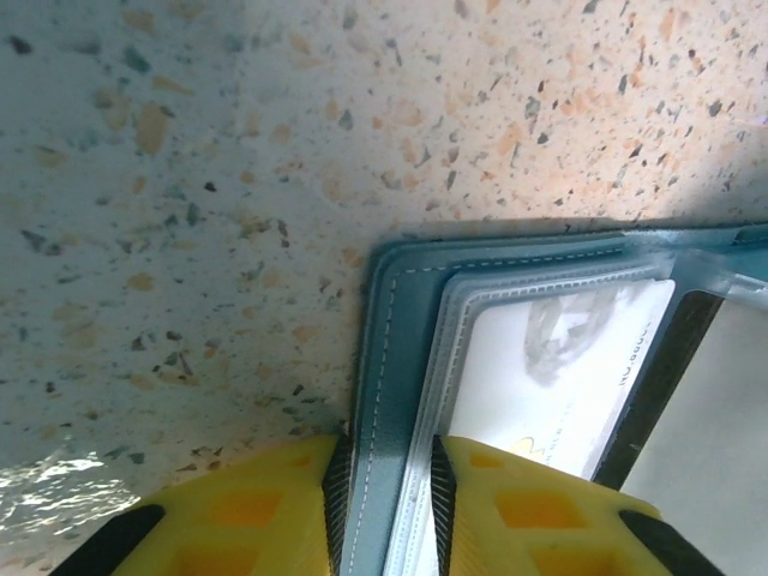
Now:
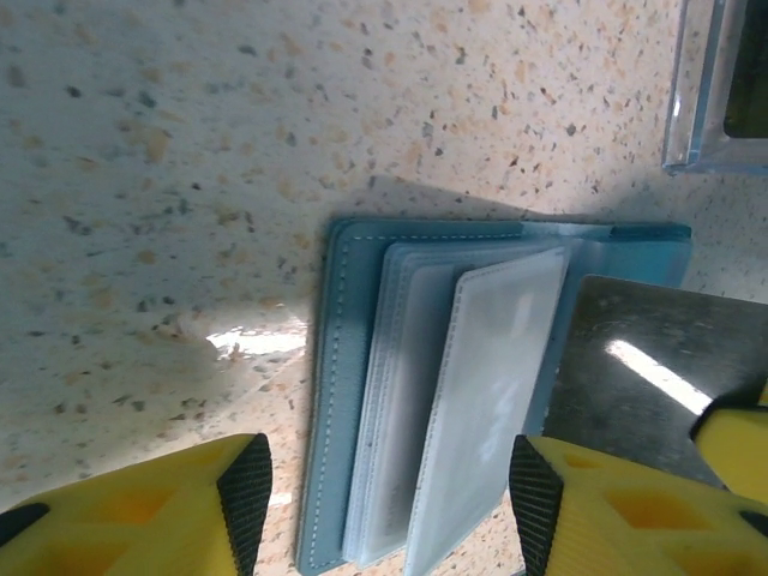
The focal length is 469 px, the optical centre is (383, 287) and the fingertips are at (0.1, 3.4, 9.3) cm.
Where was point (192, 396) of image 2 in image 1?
[205, 444]
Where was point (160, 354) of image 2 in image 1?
[163, 399]
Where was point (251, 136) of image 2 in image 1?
[289, 115]
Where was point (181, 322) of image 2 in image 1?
[191, 361]
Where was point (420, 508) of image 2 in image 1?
out of view
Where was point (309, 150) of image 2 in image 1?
[369, 135]
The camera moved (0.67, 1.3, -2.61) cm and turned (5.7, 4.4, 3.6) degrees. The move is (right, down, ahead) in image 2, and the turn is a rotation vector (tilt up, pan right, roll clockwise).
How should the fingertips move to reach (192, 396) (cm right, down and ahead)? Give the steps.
In image 1: (205, 444)
Lens distortion: small
Corrected for the turn = (205, 444) rotated by (-5.7, -4.4, -3.6) degrees = (167, 517)
Parallax in y = 517 - 396 = 121 px
Pixels from centre = 517 - 287 = 230 px
Depth = (focal length × move down - pixels from centre × move ahead) / parallax = (469 × 1.3 - 230 × (-2.61)) / 121 = (609.7 - (-600.3)) / 121 = 1210 / 121 = 10.0 cm
Right of the camera = (x - centre x) × depth / focal length = (192 - 383) × 10.0 / 469 = -4.1 cm
Down from the camera = (y - centre y) × depth / focal length = (396 - 287) × 10.0 / 469 = 2.3 cm
Offset = (right, down, depth) - fingertips = (-4.1, 2.3, 10.0) - (0.1, 3.4, 9.3) = (-4.2, -1.1, 0.7) cm
Between the fingers? maybe
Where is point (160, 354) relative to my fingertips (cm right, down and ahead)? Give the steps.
In image 1: (163, 399)
Lens distortion: small
Corrected for the turn = (163, 399) rotated by (-5.7, -4.4, -3.6) degrees = (119, 471)
Parallax in y = 471 - 354 = 117 px
Pixels from centre = 471 - 287 = 184 px
Depth = (focal length × move down - pixels from centre × move ahead) / parallax = (469 × 1.3 - 184 × (-2.61)) / 117 = (609.7 - (-480.24)) / 117 = 1089.94 / 117 = 9.3 cm
Right of the camera = (x - centre x) × depth / focal length = (160 - 383) × 9.3 / 469 = -4.4 cm
Down from the camera = (y - centre y) × depth / focal length = (354 - 287) × 9.3 / 469 = 1.3 cm
Offset = (right, down, depth) - fingertips = (-4.4, 1.3, 9.3) - (0.1, 3.4, 9.3) = (-4.5, -2.1, 0.0) cm
Between the fingers? no
